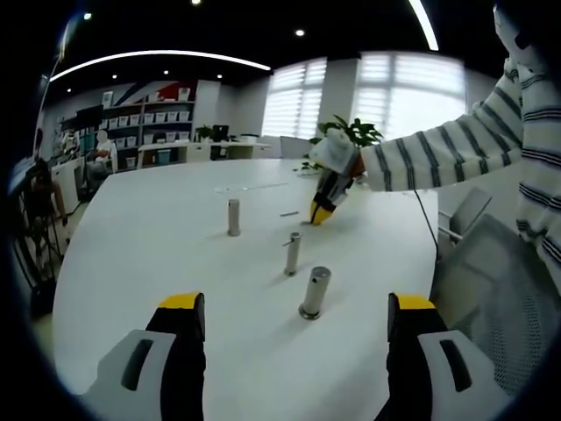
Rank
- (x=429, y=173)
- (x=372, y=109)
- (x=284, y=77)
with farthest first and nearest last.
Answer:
(x=284, y=77) > (x=372, y=109) > (x=429, y=173)

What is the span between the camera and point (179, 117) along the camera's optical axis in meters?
3.802

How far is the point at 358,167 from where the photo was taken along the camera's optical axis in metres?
0.337

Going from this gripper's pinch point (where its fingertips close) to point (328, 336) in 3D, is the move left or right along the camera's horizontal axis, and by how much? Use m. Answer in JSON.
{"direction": "right", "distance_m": 0.034}

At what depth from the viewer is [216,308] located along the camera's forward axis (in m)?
0.178

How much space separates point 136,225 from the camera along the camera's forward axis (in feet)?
0.927

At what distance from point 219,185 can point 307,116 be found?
3.214 meters

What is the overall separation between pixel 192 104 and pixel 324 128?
4929 millimetres

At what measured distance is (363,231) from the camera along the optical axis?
1.375 ft

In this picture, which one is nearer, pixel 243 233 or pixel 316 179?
pixel 243 233

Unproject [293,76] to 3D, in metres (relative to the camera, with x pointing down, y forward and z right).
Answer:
(-3.015, 3.247, -0.006)

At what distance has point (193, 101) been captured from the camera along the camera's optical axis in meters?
3.852

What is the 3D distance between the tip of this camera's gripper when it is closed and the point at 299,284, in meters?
0.128

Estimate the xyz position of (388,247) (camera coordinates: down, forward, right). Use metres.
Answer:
(0.070, 0.361, 0.206)

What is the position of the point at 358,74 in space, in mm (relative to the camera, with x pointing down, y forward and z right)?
(-2255, 2218, 1034)

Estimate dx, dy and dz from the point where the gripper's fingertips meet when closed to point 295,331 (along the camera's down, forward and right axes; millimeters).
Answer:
(64, 53, -1)

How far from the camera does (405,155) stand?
293mm

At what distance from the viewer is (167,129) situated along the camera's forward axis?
3.736 metres

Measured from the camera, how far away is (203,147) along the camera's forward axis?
254.7 cm

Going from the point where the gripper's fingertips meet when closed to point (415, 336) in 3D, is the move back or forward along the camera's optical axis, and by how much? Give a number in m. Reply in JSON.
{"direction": "back", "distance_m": 0.058}

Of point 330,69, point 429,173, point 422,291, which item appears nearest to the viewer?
point 422,291

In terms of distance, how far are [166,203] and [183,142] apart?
298.4 cm

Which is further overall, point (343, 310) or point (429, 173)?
point (429, 173)

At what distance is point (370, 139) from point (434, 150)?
0.696 meters

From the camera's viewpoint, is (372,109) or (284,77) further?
(284,77)

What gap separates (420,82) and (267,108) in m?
3.423

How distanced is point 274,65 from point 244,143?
252.5cm
